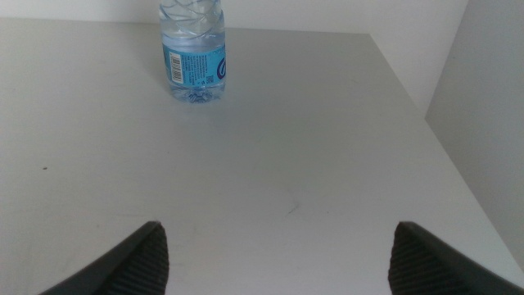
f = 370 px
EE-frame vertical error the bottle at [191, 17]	0.068 m up
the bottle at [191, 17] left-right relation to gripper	left
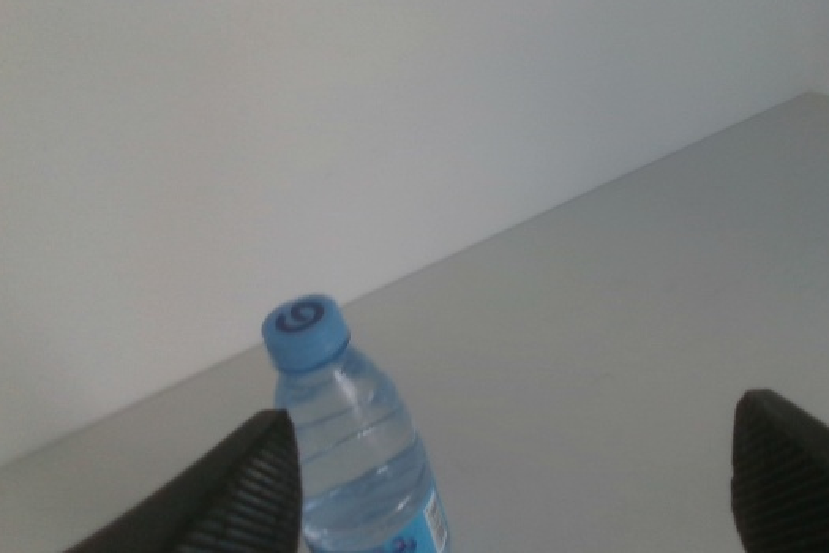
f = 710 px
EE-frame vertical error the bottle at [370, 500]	0.137 m down
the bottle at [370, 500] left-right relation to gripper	left
